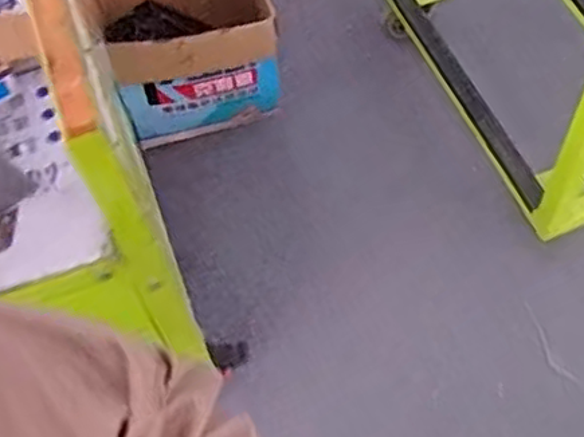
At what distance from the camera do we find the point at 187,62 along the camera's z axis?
158.2 cm

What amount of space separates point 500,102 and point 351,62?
434 millimetres

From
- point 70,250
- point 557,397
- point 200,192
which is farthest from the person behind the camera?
point 200,192

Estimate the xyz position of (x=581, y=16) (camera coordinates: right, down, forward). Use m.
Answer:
(0.750, -0.522, 1.903)

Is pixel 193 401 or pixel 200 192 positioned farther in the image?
pixel 200 192

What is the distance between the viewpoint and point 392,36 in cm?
194.4

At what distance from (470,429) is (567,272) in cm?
36.6

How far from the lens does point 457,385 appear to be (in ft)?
5.015

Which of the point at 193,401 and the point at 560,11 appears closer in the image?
the point at 193,401

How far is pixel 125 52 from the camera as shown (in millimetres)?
1578

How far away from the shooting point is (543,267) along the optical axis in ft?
5.019

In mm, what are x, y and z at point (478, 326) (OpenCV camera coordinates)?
(384, 221, 1559)

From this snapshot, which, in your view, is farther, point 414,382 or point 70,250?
point 414,382

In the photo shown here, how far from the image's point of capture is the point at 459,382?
1.532 m

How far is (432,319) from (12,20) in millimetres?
977

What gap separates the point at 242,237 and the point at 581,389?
31.35 inches

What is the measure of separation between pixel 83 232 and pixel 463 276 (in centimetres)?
89.7

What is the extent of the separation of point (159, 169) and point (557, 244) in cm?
89.5

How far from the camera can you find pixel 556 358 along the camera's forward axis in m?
1.482

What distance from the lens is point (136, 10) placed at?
5.646 ft

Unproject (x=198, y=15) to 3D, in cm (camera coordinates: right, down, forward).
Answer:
(-21.1, -46.2, 174.7)

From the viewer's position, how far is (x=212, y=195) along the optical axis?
1.812m

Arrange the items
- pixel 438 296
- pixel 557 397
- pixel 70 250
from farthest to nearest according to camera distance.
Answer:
pixel 438 296, pixel 557 397, pixel 70 250
